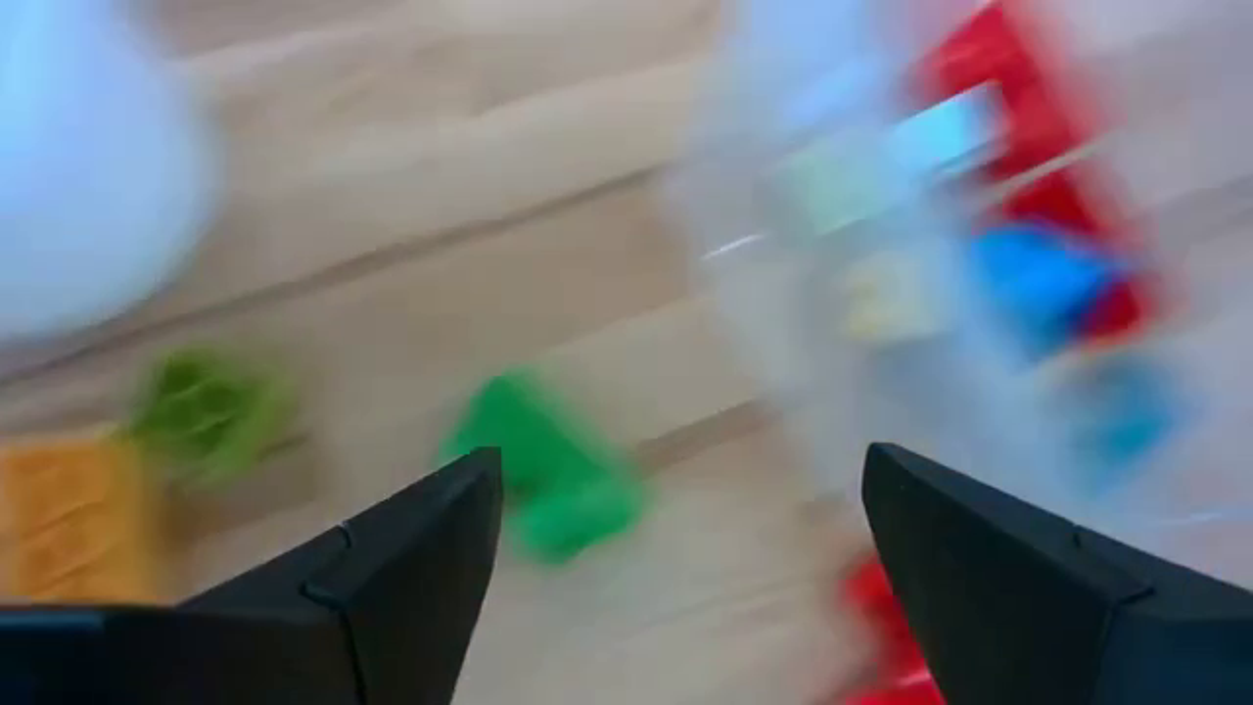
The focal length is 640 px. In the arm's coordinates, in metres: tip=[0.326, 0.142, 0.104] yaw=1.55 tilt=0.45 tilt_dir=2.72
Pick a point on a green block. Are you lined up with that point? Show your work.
Green block: pixel (572, 486)
Spot straight below the gripper: (600, 432)
Offset right in the image ≈ -0.012 m
Offset up in the image ≈ -0.015 m
Image right, in the arm's axes = (cos(yaw), sin(yaw)) = (cos(1.55), sin(1.55)) = (0.021, 1.000)
Image up, in the arm's axes = (-sin(yaw), cos(yaw)) = (-1.000, 0.021)
Move = offset right × image right + offset up × image up = -0.012 × (0.021, 1.000) + (-0.015) × (-1.000, 0.021) = (0.015, -0.012) m
Target = tip + move = (0.326, 0.142) + (0.015, -0.012) = (0.341, 0.130) m
Length of the move = √(0.015² + (-0.012)²) = 0.019 m
Lined up (within 0.02 m)? 0.019 < 0.02, so yes
